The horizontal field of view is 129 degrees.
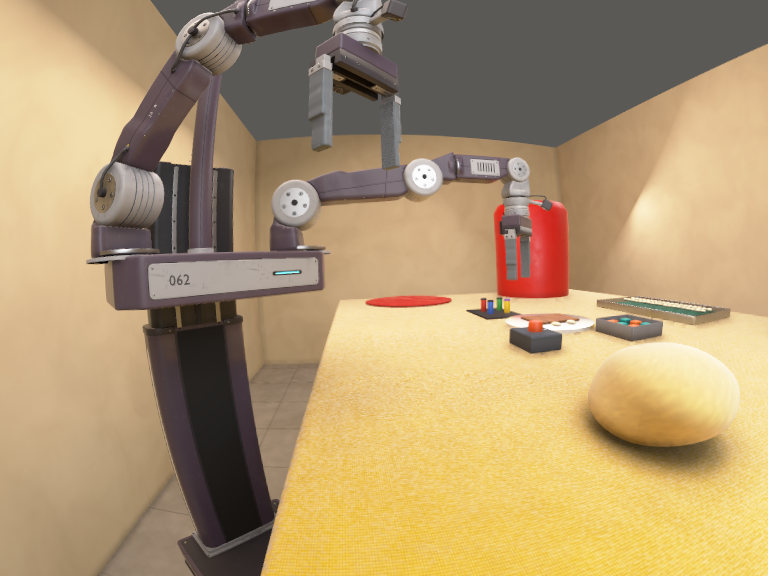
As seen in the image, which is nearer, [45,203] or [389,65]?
[389,65]

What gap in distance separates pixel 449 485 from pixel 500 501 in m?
0.061

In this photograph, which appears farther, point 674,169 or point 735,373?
point 674,169

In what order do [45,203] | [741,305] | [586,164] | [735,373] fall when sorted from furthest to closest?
1. [586,164]
2. [741,305]
3. [45,203]
4. [735,373]

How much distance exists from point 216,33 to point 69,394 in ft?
3.804

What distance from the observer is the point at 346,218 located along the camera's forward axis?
3.405 metres

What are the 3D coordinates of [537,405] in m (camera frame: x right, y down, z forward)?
(0.253, 0.194, 0.500)

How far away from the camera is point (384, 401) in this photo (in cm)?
57.1

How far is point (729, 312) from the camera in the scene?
0.888 metres

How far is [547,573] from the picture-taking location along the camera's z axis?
17.7 cm

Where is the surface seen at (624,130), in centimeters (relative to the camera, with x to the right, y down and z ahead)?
(223.4, -146.3, 237.3)

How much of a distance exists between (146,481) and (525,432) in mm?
1578

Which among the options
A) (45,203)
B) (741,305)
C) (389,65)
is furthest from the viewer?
(741,305)

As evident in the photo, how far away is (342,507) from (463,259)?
342.1 cm

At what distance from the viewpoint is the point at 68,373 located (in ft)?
2.522

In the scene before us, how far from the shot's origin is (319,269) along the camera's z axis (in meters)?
0.668

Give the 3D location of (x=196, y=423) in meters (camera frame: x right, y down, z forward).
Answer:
(-0.450, 0.325, 0.687)

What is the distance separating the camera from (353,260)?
344.2 centimetres

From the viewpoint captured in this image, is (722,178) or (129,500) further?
(722,178)

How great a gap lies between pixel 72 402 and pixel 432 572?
1240 millimetres

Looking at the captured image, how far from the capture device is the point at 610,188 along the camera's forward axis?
273.0cm

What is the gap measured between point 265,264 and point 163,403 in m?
0.432

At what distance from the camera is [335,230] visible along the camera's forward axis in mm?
3403
